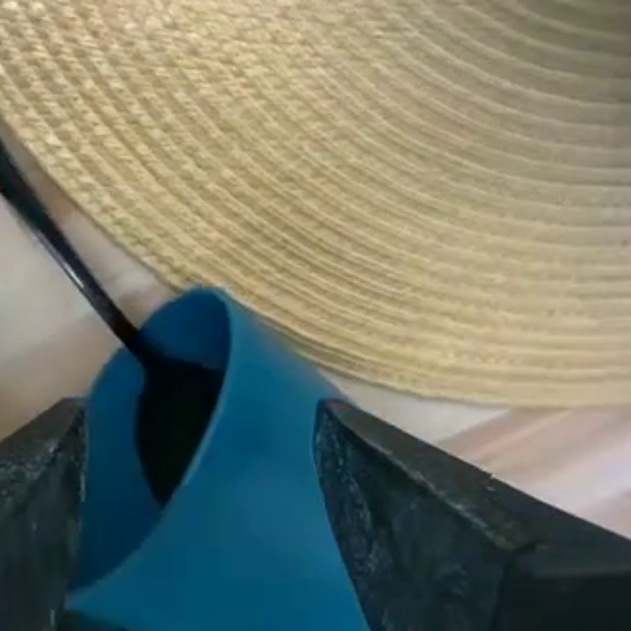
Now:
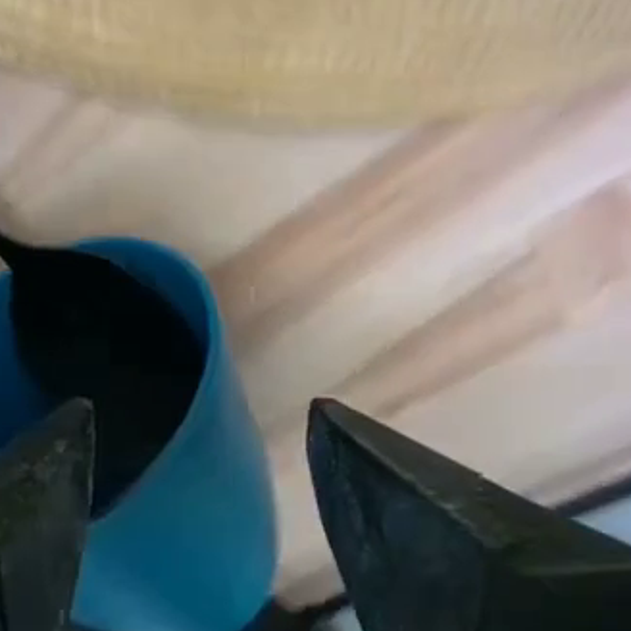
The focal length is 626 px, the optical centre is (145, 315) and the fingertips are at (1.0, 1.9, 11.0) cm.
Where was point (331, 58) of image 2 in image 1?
[453, 356]
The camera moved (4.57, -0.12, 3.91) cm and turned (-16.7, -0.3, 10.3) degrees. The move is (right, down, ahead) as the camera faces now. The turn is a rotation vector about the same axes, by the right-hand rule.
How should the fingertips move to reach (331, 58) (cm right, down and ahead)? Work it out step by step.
Match in image 1: (453, 356)
Lens distortion: small
Without the rotation = (453, 356) rotated by (16.7, 0.3, -10.3) degrees = (454, 113)
Disparity in x = 454 - 331 = 123 px
Pixels from centre = 454 - 145 = 309 px
Depth = (focal length * move right - pixels from centre * move ahead) / disparity = (626 * 4.57 - 309 * 3.91) / 123 = (2860.82 - 1208.19) / 123 = 1652.63 / 123 = 13.4 cm
Right of the camera = (x - centre x) * depth / focal length = (331 - 145) * 13.4 / 626 = 4.0 cm
Down from the camera = (y - centre y) * depth / focal length = (58 - 315) * 13.4 / 626 = -5.5 cm
From the fingertips = (right, down, depth) - fingertips = (4.0, -5.5, 13.4) - (1.0, 1.9, 11.0) = (3.0, -7.4, 2.4) cm
If I closed now, would that point be between the fingertips? no
